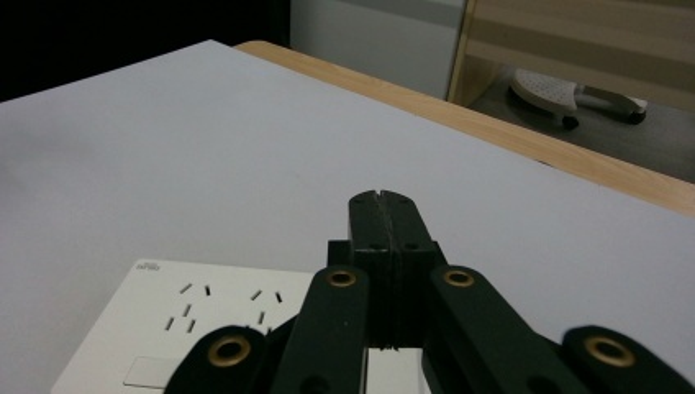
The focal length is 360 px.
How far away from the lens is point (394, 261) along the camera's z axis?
79mm

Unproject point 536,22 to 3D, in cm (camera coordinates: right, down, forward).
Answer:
(60.4, -55.4, 112.5)

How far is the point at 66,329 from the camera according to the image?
217mm

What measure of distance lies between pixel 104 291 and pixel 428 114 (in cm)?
38.8

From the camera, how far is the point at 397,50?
4.815 feet

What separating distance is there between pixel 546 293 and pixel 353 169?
0.618 ft

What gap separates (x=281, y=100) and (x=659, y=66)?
1.173 meters

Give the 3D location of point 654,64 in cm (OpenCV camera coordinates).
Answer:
(89.4, -38.2, 102.7)

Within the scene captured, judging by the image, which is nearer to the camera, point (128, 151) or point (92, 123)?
point (128, 151)

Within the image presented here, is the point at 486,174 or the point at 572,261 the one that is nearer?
the point at 572,261

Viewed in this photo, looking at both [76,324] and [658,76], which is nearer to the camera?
[76,324]

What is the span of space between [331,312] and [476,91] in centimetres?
177.9

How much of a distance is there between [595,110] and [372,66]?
3.552 feet

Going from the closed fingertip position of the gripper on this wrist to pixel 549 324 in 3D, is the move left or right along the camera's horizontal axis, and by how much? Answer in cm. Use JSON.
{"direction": "right", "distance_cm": 12.1}

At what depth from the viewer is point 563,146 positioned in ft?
1.354

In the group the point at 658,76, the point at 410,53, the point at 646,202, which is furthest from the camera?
the point at 410,53

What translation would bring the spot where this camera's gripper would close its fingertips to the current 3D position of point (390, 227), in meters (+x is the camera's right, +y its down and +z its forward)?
(0.002, 0.001, -0.024)

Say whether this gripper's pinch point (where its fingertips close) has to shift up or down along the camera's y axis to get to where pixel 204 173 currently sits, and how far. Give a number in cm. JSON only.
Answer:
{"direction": "up", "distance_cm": 2.9}

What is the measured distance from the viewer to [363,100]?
0.447m

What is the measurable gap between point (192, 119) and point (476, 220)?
32.6 centimetres

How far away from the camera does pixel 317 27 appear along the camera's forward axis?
5.291 ft

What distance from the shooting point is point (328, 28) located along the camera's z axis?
158.8 centimetres

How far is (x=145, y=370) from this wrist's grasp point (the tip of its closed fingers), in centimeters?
15.1

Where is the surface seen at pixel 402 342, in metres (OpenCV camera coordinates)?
(0.013, 0.033, 0.081)

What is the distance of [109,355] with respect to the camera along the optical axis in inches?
7.21

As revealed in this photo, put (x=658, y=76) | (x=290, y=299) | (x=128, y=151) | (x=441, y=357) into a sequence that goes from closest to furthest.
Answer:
1. (x=441, y=357)
2. (x=290, y=299)
3. (x=128, y=151)
4. (x=658, y=76)

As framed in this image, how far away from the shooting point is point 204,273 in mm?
222
